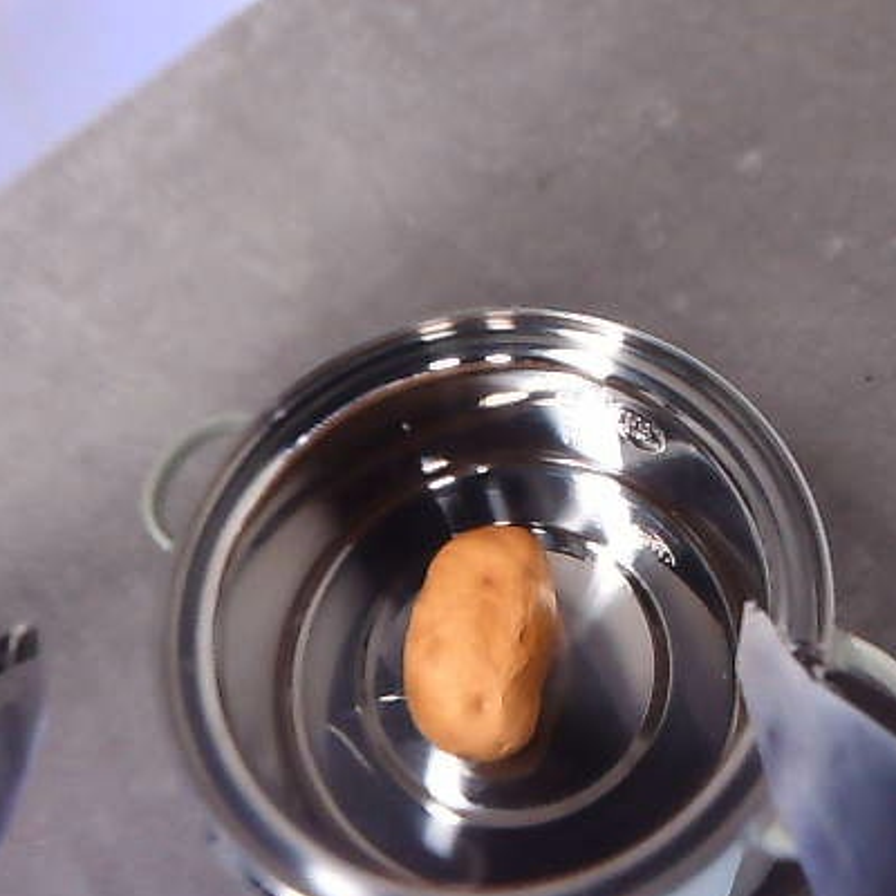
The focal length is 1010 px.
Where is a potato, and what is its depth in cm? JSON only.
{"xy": [482, 632], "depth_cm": 37.6}
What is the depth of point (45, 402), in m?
0.637
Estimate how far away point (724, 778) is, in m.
0.312
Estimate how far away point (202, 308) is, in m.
0.647
